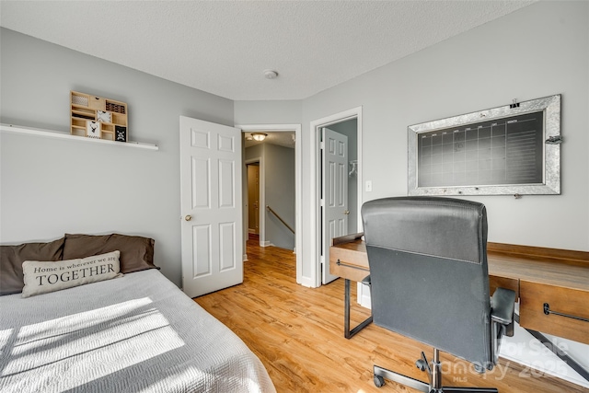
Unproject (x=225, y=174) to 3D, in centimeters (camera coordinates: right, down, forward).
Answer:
(-85, -27, 291)

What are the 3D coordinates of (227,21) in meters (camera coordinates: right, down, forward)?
(-0.49, -1.28, 1.71)

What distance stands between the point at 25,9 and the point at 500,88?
3338 mm

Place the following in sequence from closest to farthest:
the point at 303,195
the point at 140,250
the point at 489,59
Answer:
1. the point at 489,59
2. the point at 140,250
3. the point at 303,195

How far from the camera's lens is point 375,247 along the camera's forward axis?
1.17m

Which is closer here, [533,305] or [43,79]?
[533,305]

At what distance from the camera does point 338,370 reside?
1557 mm

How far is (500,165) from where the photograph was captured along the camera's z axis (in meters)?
1.64

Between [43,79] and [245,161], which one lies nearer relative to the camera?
[43,79]

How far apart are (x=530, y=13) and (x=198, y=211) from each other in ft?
10.6

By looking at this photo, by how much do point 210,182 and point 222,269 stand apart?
42.5 inches

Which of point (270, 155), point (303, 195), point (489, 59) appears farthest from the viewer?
point (270, 155)

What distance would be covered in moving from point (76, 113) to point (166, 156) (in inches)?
30.2

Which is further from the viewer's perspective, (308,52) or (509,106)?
(308,52)

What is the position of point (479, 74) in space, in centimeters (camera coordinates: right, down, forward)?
(139, -92, 175)

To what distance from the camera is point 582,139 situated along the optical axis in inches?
54.0

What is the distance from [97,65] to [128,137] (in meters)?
0.66

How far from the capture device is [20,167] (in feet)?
5.88

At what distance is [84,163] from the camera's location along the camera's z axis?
6.74 ft

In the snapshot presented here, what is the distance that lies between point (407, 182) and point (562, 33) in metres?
1.27

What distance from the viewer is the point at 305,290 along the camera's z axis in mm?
2916

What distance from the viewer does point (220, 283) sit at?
9.43 feet

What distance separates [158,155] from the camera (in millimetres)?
2486
